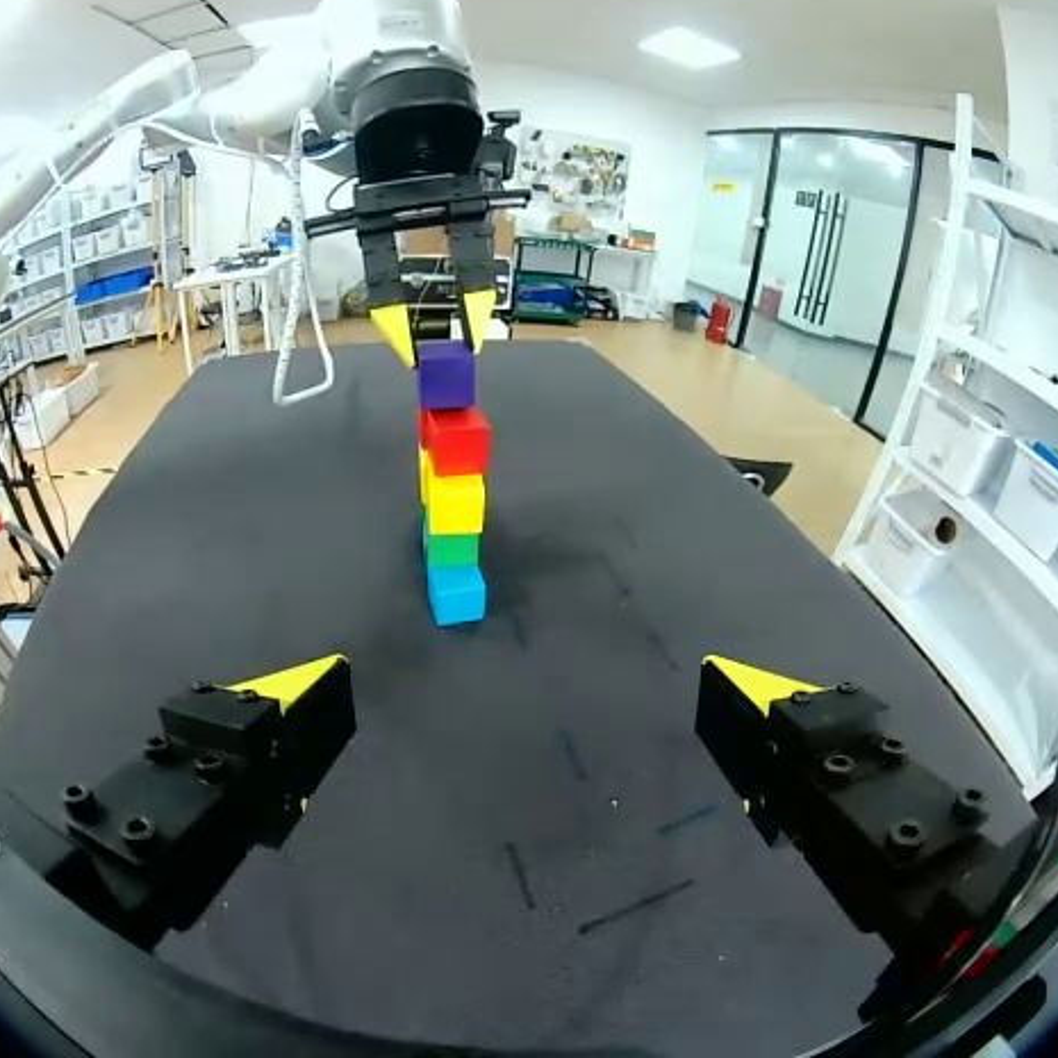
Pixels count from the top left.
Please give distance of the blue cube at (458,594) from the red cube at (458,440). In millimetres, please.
92
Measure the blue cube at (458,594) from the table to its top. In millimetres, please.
30
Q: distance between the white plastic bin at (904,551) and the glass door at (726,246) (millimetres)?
4306
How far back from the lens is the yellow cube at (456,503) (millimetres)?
260
